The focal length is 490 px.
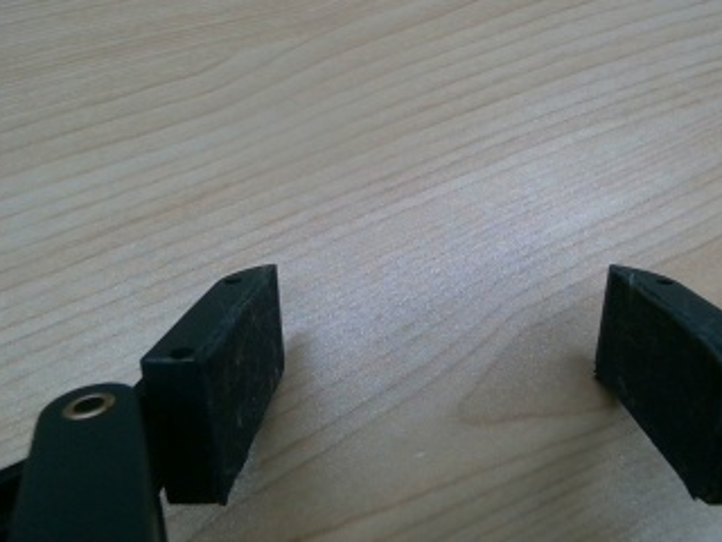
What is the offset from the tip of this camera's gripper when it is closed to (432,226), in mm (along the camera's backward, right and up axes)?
(-12, 1, 19)

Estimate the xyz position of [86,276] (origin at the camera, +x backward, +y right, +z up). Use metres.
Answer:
(-0.123, -0.066, -0.001)

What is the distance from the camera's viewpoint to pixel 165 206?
132 millimetres

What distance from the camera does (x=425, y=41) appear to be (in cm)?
16.0

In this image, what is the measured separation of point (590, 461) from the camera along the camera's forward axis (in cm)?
9.5

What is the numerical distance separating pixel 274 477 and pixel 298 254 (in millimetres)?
52

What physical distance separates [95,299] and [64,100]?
0.073 m

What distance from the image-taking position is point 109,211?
13.2 cm

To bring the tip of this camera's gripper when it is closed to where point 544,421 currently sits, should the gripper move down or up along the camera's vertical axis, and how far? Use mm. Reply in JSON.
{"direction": "down", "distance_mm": 24}

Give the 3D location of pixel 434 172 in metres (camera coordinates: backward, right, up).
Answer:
(-0.133, 0.020, 0.027)

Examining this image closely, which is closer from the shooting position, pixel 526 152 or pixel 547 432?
pixel 547 432

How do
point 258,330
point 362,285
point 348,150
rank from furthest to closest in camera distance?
point 348,150, point 362,285, point 258,330

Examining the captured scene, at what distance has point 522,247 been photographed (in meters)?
0.120

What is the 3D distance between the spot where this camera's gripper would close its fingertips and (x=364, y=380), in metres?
0.024

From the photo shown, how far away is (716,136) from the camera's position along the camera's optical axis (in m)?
0.134

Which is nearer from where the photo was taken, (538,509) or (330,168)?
(538,509)

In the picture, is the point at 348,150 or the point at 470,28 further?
the point at 470,28

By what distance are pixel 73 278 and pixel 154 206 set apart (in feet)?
0.086

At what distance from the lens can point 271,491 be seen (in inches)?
3.81

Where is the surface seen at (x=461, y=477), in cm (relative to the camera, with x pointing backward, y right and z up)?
(-9.5, 2.0, -4.1)

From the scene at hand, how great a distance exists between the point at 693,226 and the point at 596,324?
0.133ft

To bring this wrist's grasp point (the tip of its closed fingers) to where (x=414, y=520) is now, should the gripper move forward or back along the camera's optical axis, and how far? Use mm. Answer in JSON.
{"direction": "back", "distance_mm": 20}

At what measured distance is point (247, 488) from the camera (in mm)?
97

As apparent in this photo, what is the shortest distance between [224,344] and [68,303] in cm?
7.0

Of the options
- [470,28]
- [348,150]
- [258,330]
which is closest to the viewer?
[258,330]

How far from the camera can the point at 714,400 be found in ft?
0.202

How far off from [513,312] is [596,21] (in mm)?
116
